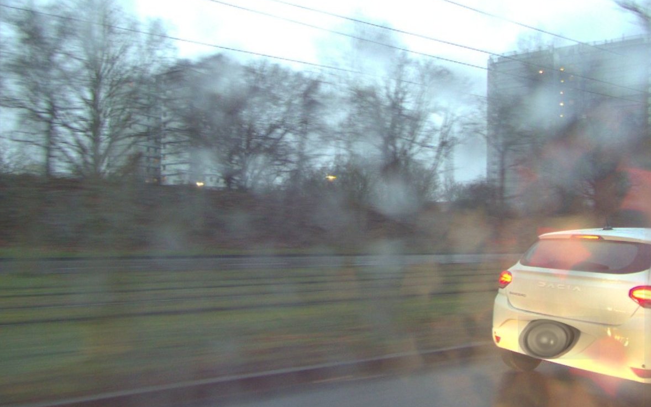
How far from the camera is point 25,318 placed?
6970 mm

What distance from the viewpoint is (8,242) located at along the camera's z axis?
825 inches

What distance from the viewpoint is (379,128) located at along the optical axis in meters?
32.5

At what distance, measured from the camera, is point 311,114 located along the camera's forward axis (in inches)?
1421

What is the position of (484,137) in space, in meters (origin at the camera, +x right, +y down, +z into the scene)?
(11.31, -4.46, 40.25)

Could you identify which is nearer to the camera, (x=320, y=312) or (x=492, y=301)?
(x=492, y=301)

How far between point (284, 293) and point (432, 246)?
23.6 m

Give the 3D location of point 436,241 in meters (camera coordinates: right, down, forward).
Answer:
(6.83, 2.27, 34.40)

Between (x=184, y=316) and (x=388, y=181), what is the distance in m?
34.5

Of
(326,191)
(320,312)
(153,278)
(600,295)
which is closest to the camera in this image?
(600,295)

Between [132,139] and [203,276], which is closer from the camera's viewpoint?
[132,139]

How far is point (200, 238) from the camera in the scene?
85.5ft

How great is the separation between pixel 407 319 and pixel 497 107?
18940 mm

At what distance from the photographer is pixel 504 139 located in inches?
1488

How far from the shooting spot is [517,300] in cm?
467

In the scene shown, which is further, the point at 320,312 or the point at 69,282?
the point at 69,282

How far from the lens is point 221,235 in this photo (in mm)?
26846

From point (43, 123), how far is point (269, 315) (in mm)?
28623

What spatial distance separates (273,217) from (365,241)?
5.37 metres

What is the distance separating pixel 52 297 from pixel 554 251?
777 centimetres

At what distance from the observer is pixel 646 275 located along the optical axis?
14.5ft

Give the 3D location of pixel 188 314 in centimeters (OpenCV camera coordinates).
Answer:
(-197, 154, 762)

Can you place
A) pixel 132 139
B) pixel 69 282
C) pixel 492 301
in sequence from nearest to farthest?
pixel 492 301 < pixel 132 139 < pixel 69 282
